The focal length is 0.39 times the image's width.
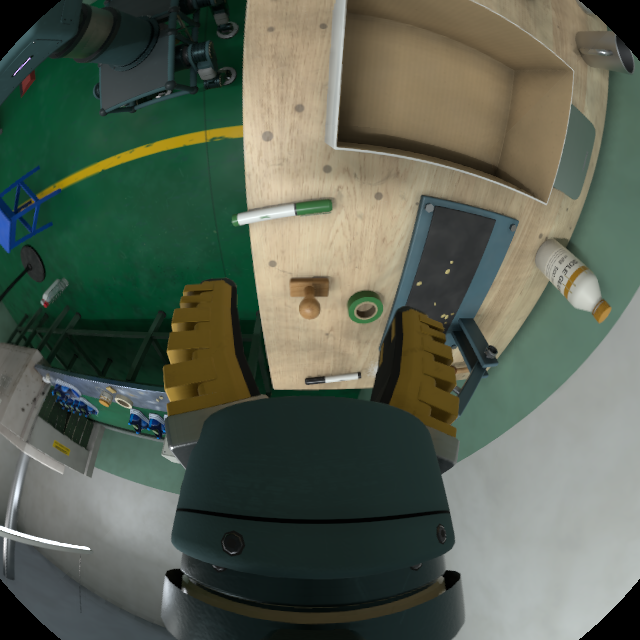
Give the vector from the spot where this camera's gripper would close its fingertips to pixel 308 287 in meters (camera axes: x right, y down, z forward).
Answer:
(-0.015, -0.054, 0.262)

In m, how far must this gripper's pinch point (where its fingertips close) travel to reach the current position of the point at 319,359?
0.432

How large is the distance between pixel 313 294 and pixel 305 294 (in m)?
0.012

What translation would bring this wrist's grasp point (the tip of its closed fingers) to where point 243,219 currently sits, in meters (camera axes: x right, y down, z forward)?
(-0.099, -0.137, 0.183)

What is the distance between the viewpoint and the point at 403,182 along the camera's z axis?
11.32 inches

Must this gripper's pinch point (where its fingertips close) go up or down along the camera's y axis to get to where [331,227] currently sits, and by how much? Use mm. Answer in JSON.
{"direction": "up", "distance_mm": 134}

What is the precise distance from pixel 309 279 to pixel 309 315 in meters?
0.070

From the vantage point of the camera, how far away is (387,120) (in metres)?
0.226

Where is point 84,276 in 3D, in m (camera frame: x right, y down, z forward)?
(-1.809, -0.334, 1.273)

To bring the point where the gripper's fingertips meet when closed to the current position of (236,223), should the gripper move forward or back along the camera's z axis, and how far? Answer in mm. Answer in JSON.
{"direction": "forward", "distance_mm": 186}

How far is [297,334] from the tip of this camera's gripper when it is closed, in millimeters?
368

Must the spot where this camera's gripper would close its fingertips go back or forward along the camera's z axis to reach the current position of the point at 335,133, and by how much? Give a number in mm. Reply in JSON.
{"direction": "forward", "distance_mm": 39}

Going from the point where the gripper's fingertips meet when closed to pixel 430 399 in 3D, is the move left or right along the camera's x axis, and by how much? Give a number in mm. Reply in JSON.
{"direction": "right", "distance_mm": 38}

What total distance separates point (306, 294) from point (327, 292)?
0.040 metres

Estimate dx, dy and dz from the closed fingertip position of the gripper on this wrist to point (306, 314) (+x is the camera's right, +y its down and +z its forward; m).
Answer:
(-0.016, -0.011, 0.227)

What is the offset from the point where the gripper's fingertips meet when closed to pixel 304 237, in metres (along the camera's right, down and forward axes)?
(-0.020, -0.122, 0.225)

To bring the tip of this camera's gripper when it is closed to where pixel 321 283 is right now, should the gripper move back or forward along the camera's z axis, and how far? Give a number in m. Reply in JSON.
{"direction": "forward", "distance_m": 0.263}

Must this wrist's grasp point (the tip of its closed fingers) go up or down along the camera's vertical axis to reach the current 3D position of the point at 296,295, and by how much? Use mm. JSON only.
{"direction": "up", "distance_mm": 43}

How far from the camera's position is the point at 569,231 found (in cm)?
31.1

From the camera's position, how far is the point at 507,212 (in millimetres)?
305
